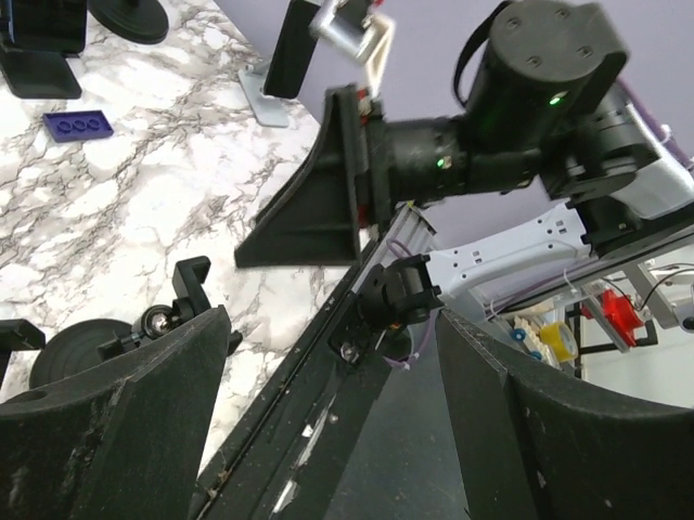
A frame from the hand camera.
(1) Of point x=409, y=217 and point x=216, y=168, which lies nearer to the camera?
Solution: point x=216, y=168
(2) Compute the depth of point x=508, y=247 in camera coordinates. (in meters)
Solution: 0.531
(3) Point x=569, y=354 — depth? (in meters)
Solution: 1.000
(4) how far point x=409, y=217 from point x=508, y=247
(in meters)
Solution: 0.365
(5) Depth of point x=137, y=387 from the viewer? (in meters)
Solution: 0.085
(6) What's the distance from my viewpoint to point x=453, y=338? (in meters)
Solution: 0.122
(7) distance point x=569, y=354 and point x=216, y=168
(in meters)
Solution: 0.887
